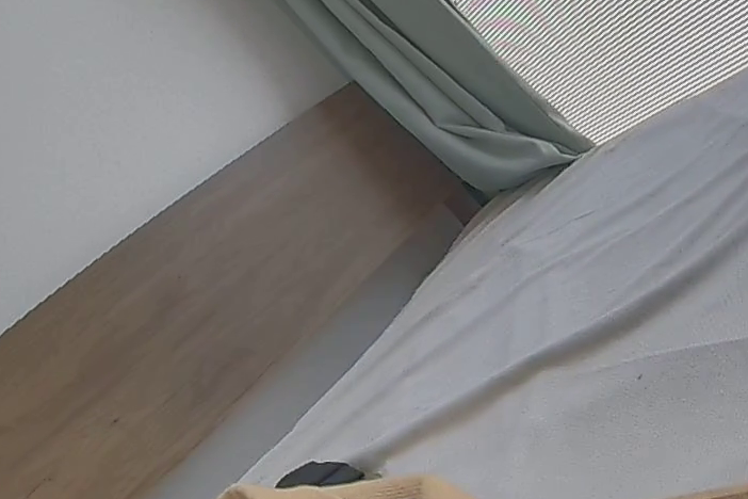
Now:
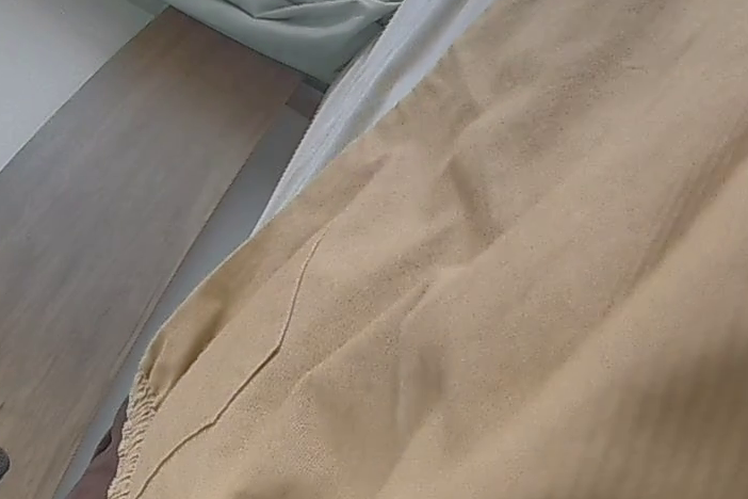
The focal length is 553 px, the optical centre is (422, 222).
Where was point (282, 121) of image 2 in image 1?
[434, 221]
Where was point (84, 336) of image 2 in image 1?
[204, 381]
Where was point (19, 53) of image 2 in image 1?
[214, 90]
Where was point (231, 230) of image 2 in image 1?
[358, 319]
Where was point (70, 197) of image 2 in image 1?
[227, 249]
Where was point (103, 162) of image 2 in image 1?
[264, 223]
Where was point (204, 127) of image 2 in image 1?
[361, 211]
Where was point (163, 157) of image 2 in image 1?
[318, 232]
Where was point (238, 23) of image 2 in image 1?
[420, 127]
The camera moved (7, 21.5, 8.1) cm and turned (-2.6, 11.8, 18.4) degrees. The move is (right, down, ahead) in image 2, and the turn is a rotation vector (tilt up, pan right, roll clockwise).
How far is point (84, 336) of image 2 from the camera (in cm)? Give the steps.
Match in image 1: (204, 381)
Lens distortion: too large to triangulate
Depth by eye ≈ 83.0 cm
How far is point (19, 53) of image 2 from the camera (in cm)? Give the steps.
Match in image 1: (214, 90)
Lens distortion: too large to triangulate
Depth by eye ≈ 102.0 cm
